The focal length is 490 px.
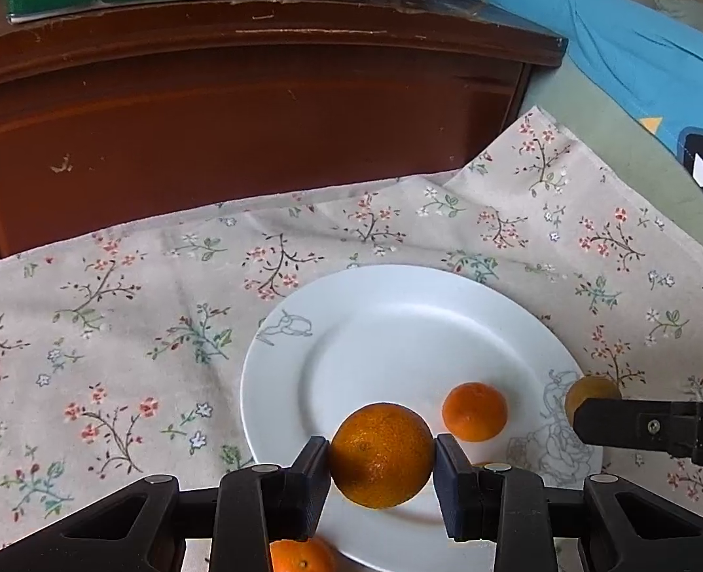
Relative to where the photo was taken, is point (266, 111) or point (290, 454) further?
point (266, 111)

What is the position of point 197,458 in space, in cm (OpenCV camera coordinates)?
(-7.6, 8.3, 22.0)

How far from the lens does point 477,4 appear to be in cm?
40.6

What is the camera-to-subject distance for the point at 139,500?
0.277 ft

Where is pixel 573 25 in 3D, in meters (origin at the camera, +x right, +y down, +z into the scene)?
(0.191, -0.237, 0.358)

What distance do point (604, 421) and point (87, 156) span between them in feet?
1.04

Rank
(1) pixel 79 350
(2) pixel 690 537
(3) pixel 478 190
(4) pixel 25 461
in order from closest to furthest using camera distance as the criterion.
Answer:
1. (2) pixel 690 537
2. (4) pixel 25 461
3. (1) pixel 79 350
4. (3) pixel 478 190

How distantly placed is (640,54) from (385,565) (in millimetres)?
391

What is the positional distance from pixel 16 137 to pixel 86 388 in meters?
0.16

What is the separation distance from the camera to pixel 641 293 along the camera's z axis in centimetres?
34.0

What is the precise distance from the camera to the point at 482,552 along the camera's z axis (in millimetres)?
195

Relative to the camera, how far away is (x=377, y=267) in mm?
323

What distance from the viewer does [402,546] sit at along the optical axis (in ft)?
0.63

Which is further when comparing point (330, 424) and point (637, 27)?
point (637, 27)

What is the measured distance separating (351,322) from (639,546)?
242 millimetres

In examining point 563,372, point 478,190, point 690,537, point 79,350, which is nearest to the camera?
point 690,537

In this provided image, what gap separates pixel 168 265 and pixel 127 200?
59 mm

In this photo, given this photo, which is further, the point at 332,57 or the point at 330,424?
the point at 332,57

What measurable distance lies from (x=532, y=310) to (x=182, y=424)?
25.2cm

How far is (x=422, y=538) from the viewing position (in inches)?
7.80

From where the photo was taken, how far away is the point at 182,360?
263 millimetres

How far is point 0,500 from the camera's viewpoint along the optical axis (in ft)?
0.59

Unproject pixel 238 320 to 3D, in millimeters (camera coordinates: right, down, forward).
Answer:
(-69, 20, 292)
